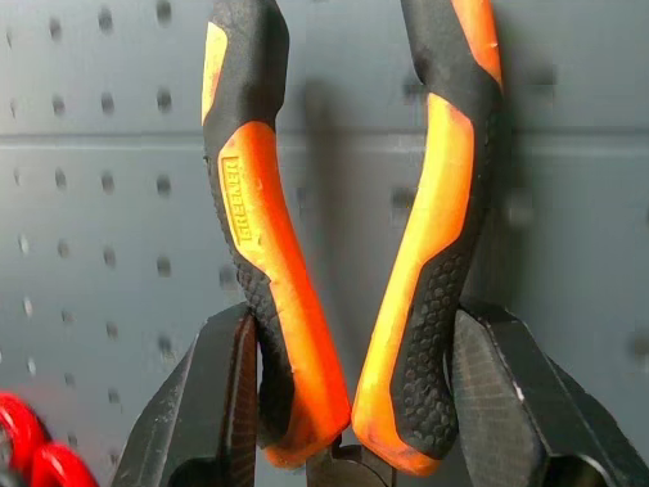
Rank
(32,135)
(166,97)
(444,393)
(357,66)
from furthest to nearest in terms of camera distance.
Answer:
(32,135)
(166,97)
(357,66)
(444,393)

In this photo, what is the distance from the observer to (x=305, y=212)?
0.119 meters

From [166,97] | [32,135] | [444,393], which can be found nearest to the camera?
[444,393]

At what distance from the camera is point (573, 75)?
0.092 m

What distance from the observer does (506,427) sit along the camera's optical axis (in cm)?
6.9

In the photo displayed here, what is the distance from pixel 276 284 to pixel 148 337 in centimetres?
7.8

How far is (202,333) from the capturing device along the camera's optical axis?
83mm

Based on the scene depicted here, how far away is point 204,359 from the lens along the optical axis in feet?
0.251

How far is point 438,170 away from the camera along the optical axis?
0.086 meters

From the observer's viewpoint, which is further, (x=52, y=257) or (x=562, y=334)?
(x=52, y=257)

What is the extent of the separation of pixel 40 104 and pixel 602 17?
0.157 metres

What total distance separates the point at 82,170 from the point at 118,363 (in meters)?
0.062

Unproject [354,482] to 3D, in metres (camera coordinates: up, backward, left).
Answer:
(-0.042, -0.087, -0.005)

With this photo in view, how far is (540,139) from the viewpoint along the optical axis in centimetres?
9.5

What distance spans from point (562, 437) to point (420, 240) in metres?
0.036

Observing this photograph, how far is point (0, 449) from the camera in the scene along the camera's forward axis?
0.572 feet

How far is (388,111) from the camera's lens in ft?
0.353

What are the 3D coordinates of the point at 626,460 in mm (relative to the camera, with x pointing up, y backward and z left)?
(-27, -61, -37)

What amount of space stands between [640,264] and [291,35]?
0.085 meters

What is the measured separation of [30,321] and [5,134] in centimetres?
6.7

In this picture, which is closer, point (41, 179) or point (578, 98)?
point (578, 98)

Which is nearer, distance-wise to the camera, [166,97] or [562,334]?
[562,334]

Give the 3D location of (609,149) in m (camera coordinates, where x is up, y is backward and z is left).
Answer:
(0.016, -0.092, -0.050)
